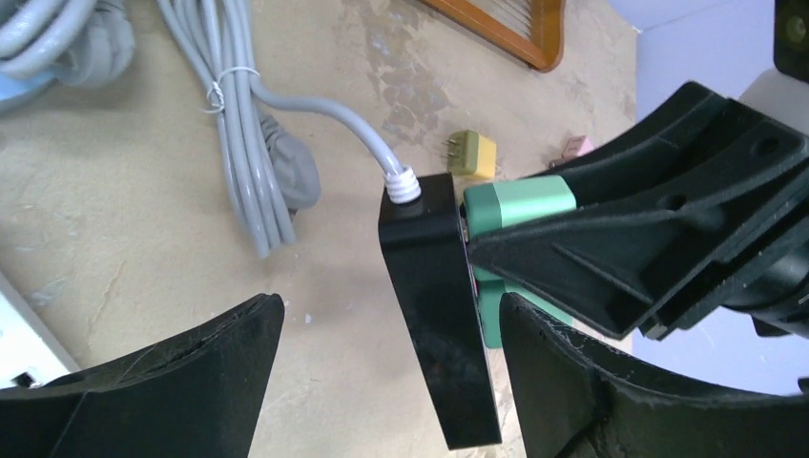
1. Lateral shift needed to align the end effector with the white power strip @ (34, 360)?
Left 15.8 centimetres
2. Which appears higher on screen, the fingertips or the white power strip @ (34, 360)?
The fingertips
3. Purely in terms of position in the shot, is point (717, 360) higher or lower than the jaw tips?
Lower
